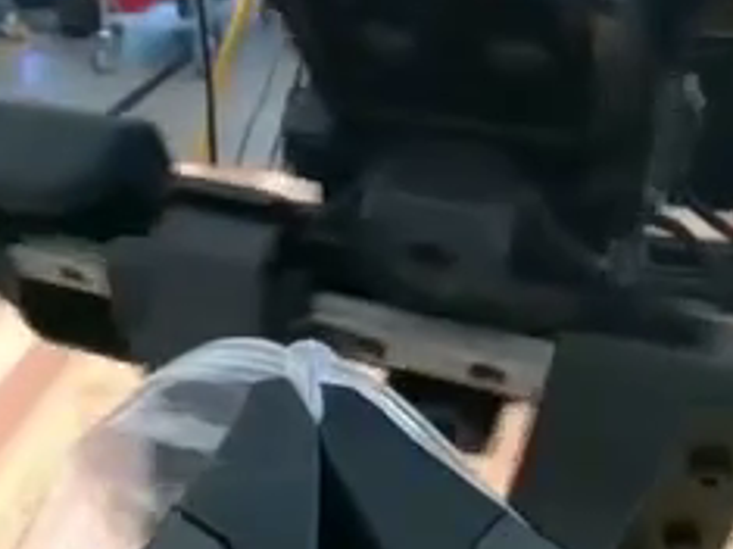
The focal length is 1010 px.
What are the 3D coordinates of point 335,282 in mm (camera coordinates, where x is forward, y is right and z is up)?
(176, -6, -1)

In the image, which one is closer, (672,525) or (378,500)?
(378,500)

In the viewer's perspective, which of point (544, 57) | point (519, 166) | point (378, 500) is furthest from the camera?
point (519, 166)

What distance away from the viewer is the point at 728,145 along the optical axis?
93.8 cm

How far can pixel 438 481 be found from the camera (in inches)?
3.22

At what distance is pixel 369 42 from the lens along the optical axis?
0.475 ft

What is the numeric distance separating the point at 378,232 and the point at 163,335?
4.0 cm

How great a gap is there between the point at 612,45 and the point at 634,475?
2.24 inches

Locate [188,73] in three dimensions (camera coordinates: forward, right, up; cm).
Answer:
(383.8, -69.1, 77.6)

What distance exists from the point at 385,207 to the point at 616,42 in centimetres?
4.7

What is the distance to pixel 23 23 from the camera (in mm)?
4304

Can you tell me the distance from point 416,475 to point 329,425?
0.01 m

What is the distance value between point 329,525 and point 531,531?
0.02 metres

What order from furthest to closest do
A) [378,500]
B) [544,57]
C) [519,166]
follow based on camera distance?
[519,166] > [544,57] > [378,500]

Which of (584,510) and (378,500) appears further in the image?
(584,510)

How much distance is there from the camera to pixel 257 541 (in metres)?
0.07

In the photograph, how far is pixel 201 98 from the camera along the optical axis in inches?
141.06

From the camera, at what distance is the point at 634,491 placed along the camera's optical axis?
143mm

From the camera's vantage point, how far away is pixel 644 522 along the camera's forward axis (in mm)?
154

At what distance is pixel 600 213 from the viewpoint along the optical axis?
16.3cm

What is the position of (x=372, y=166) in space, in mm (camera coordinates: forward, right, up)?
(167, 0, 18)

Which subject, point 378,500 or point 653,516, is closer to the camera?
point 378,500

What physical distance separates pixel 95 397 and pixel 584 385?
0.40 meters
